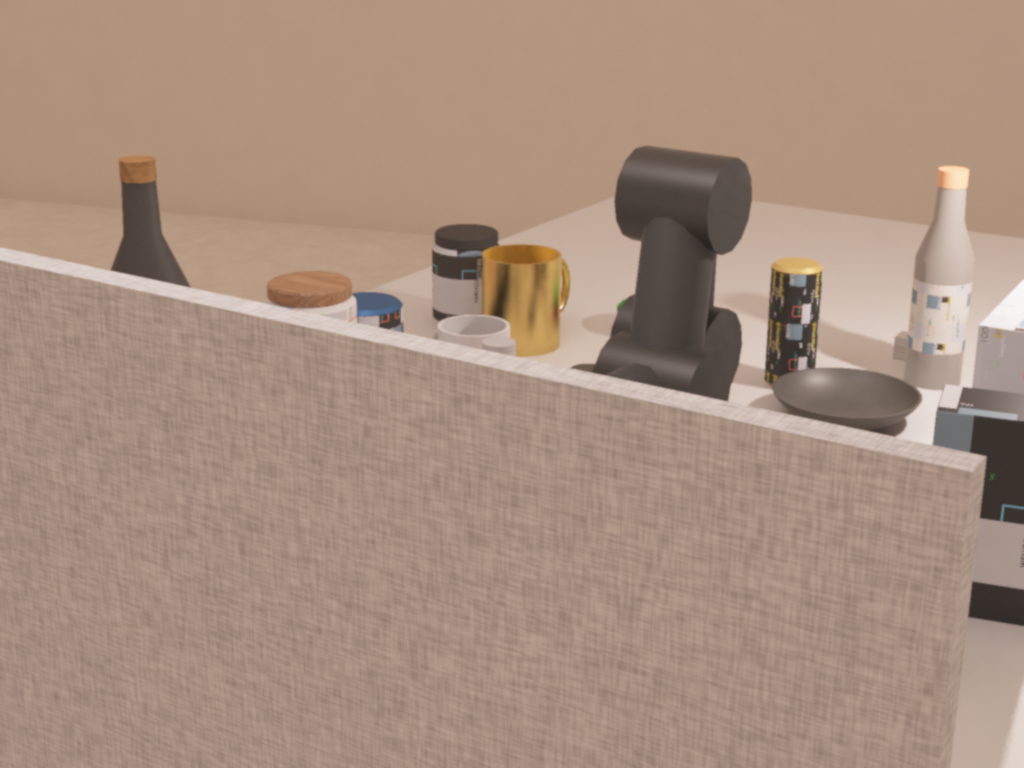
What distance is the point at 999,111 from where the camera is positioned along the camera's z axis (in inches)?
172.84

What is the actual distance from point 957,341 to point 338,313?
0.656 meters

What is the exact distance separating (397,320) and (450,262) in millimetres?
275

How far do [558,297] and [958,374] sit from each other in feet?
1.450

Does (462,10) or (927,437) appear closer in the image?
(927,437)

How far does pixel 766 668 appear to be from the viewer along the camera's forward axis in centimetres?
73.2

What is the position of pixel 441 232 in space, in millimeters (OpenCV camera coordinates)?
(-83, -178, 1847)

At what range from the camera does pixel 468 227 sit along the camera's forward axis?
1.870 meters

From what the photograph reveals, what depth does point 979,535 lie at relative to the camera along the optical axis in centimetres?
116.5

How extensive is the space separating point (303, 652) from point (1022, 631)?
567mm

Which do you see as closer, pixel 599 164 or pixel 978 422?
pixel 978 422

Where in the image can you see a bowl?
(847, 396)

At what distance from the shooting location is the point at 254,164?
5.144m

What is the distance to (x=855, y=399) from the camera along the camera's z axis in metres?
1.621

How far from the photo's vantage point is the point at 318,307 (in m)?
1.462

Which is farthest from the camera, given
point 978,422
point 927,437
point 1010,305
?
point 927,437

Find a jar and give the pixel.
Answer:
(459, 268)

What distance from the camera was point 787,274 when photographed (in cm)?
161.6

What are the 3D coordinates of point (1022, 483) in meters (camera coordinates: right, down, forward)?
(0.371, 0.072, 1.141)
